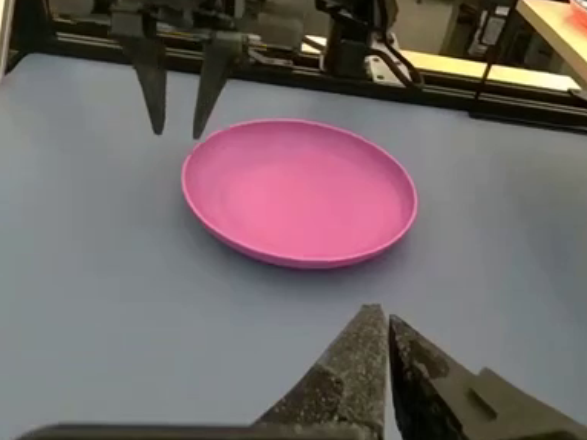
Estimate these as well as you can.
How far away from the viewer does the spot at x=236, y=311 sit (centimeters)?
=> approximately 32.8 cm
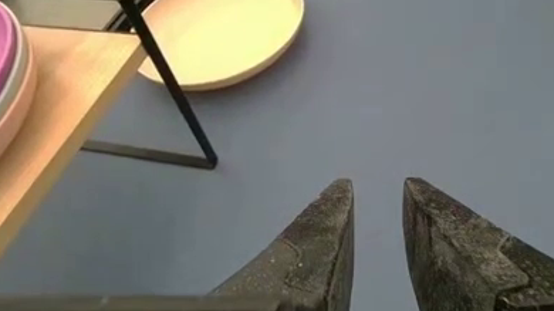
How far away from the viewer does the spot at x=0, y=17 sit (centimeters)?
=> approximately 29.4 cm
